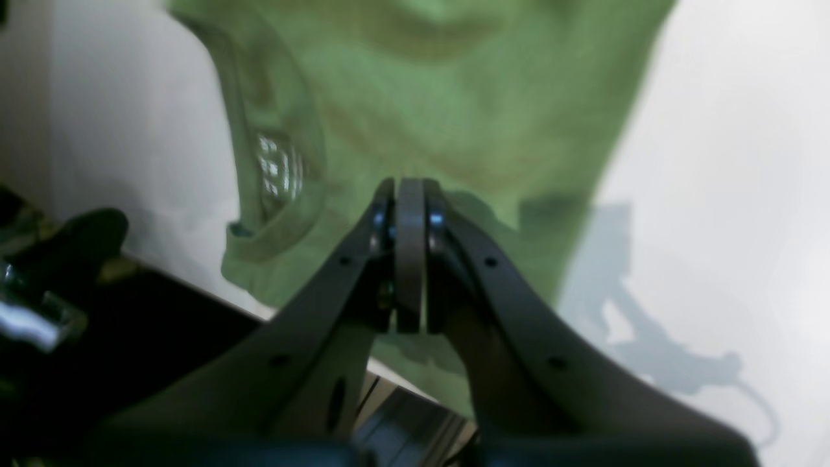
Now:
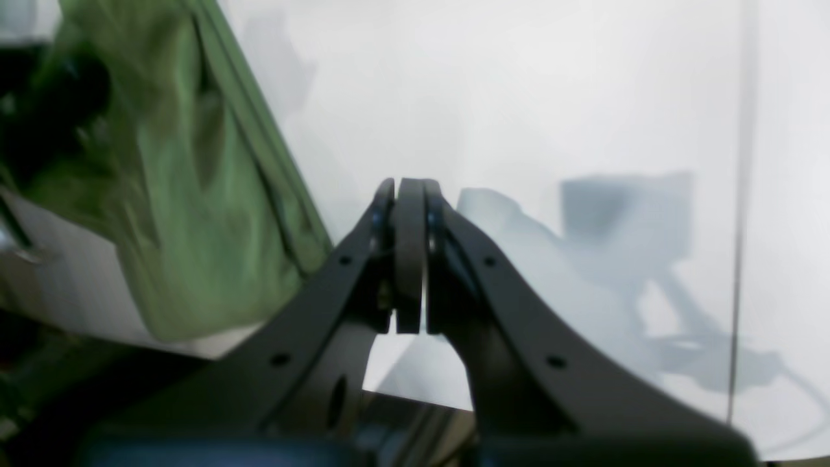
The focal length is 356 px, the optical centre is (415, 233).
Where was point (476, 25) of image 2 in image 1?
[739, 96]
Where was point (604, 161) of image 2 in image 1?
[821, 280]
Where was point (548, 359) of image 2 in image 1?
on the gripper
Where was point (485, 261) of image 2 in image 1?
on the gripper
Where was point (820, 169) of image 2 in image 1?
out of view
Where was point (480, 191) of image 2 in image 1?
[657, 263]
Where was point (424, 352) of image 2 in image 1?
hidden
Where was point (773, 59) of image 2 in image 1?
out of view
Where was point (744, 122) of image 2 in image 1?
out of view
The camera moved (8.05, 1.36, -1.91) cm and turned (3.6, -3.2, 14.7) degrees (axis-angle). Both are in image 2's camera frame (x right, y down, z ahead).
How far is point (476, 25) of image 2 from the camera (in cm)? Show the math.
Match in image 1: (739, 96)
Lens distortion: small
Corrected for the turn = (739, 96) rotated by (-3.6, 3.2, -14.7) degrees = (722, 34)
Disparity in x = 722 - 476 = 246 px
Pixels from centre = 722 - 415 = 307 px
Depth = (focal length * move right - pixels from centre * move ahead) / disparity = (356 * 8.05 - 307 * (-1.91)) / 246 = (2865.8 - (-586.37)) / 246 = 3452.17 / 246 = 14.0 cm
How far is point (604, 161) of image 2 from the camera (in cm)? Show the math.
Match in image 1: (821, 280)
Lens distortion: too large to triangulate
Depth: about 13.5 cm
